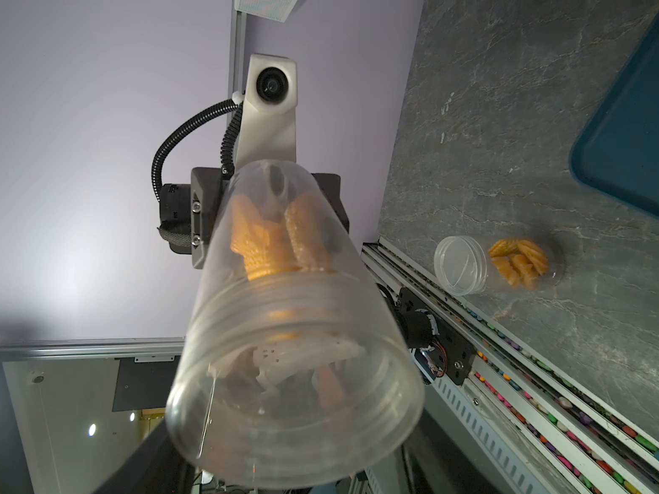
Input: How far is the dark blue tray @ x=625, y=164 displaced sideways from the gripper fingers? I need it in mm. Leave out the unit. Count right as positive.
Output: +321
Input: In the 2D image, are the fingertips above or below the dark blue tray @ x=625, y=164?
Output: below
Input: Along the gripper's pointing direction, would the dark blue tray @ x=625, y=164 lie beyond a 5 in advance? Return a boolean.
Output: true
